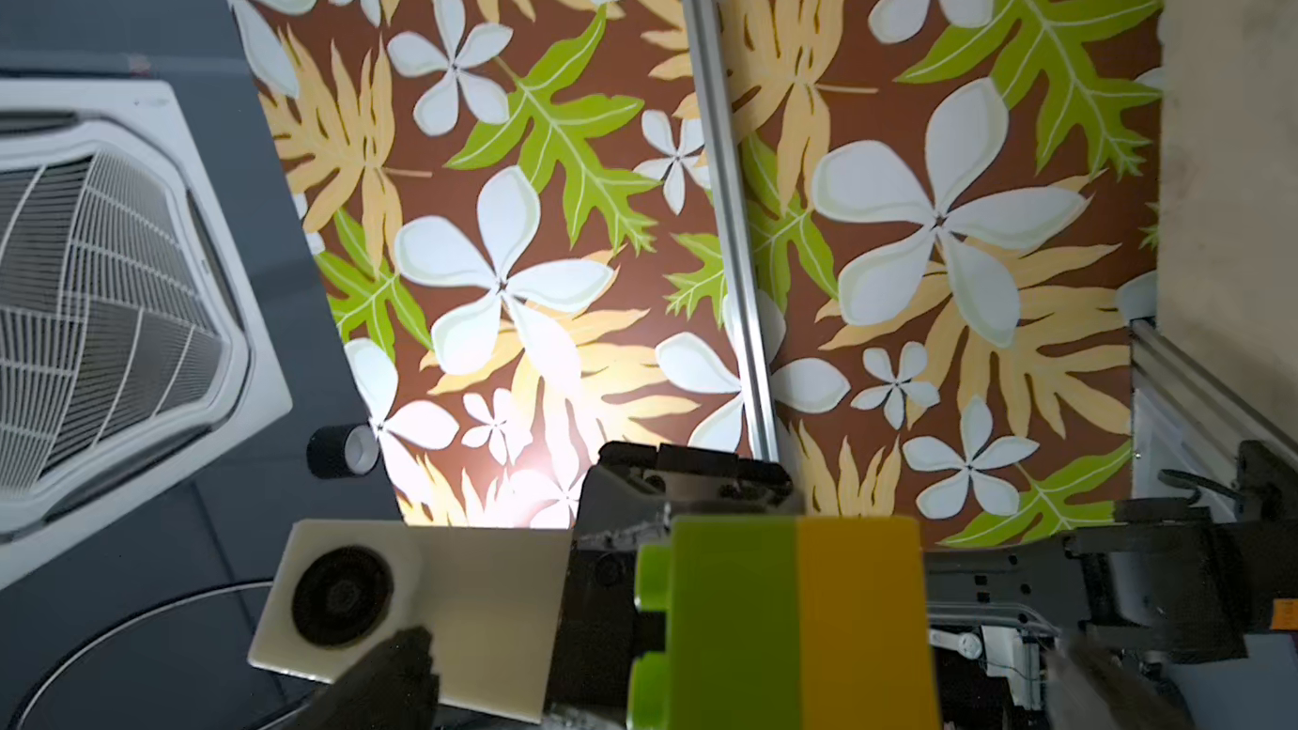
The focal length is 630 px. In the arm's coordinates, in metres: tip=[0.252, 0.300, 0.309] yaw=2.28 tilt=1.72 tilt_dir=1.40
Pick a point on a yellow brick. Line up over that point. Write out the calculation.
Yellow brick: pixel (866, 644)
Going straight down, the gripper lands at: (734, 670)
Error right in the picture ≈ 0.001 m
Error up in the picture ≈ -0.003 m
Picture right, in the arm's axes = (cos(yaw), sin(yaw)) = (cos(2.28), sin(2.28)) = (-0.651, 0.759)
Picture up, in the arm's axes = (-sin(yaw), cos(yaw)) = (-0.759, -0.651)
Move = error right × picture right + error up × picture up = 0.001 × (-0.651, 0.759) + (-0.003) × (-0.759, -0.651) = (0.002, 0.003) m
New position = tip + move = (0.252, 0.300) + (0.002, 0.003) = (0.254, 0.303) m
Length of the move = √(0.002² + 0.003²) = 0.004 m
Lined up before moving (within 0.02 m)? 0.004 < 0.02, so yes
